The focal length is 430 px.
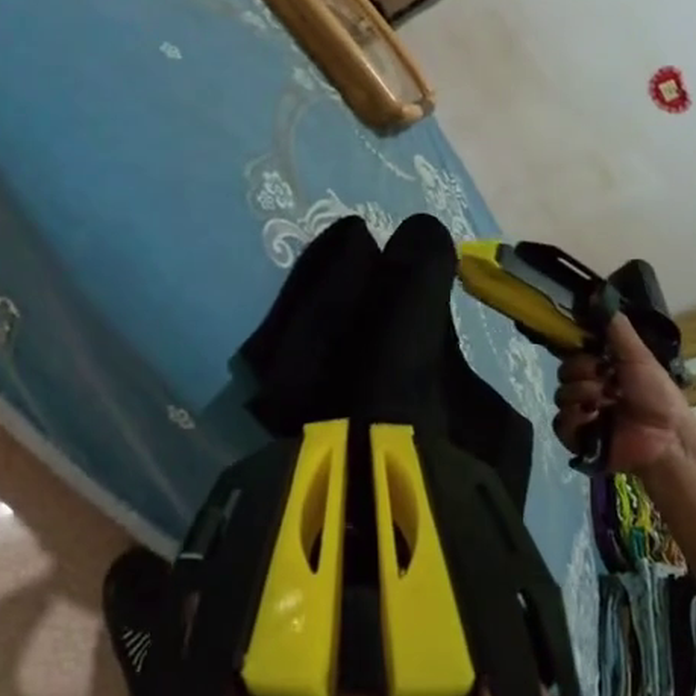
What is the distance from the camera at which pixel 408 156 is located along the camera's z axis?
911mm

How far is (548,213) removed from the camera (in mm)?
3002

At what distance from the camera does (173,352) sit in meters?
0.319

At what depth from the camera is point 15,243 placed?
28.0 cm

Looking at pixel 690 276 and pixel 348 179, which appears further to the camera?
pixel 690 276

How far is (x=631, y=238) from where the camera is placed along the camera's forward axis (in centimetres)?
283.4

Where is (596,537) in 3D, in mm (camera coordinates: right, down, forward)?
(839, 594, 1170)

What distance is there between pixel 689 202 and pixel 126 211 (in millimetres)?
3528

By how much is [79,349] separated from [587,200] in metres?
3.366

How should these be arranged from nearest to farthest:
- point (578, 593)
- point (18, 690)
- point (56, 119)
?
point (56, 119), point (18, 690), point (578, 593)

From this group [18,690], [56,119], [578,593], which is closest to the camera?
[56,119]

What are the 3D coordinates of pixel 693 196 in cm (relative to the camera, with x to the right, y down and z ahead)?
(243.0, -124.2, 241.3)

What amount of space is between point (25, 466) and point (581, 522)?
1.434 metres

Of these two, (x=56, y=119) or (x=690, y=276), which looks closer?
(x=56, y=119)

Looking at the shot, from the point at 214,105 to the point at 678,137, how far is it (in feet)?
10.475

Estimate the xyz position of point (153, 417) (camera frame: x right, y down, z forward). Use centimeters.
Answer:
(-17.0, 5.5, 34.6)

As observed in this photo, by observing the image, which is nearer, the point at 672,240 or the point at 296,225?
the point at 296,225

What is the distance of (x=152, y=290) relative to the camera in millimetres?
312

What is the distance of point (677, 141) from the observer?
2.252 meters

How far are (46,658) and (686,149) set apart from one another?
12.743 ft

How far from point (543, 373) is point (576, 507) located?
414 millimetres

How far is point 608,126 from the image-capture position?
2.410 m

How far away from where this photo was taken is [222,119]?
0.449 metres
